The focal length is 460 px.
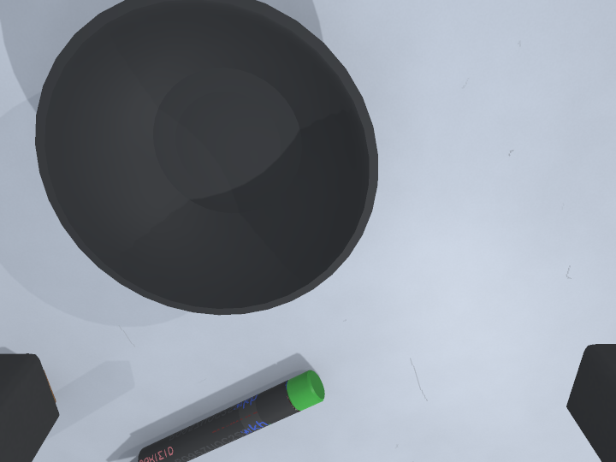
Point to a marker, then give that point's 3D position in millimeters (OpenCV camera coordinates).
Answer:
[237, 420], at (-38, 101, 243)

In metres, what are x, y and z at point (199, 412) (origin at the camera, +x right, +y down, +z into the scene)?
(-0.062, 0.104, 0.262)

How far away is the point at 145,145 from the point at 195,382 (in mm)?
136

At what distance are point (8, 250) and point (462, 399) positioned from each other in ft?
0.808

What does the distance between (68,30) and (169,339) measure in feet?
0.487

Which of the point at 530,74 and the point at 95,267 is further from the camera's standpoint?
the point at 95,267

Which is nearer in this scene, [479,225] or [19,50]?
[19,50]

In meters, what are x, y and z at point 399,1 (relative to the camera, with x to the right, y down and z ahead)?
(0.033, -0.084, 0.166)

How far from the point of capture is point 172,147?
0.187 meters

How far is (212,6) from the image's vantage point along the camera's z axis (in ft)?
0.451

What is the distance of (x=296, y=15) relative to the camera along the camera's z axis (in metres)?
0.168

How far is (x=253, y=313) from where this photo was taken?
230 millimetres

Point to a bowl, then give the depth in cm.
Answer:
(206, 153), 18.8 cm

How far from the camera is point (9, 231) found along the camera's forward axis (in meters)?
0.209

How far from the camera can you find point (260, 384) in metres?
0.252

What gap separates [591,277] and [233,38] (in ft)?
0.639

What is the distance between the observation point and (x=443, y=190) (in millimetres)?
199

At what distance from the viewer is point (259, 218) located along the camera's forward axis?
19.8 centimetres
